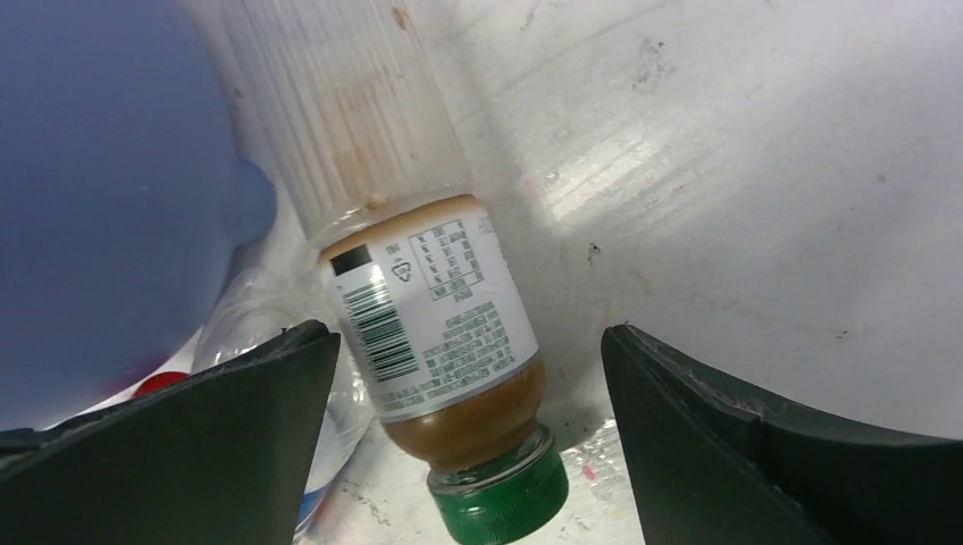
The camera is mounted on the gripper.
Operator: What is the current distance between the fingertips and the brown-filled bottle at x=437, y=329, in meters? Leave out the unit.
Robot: 0.028
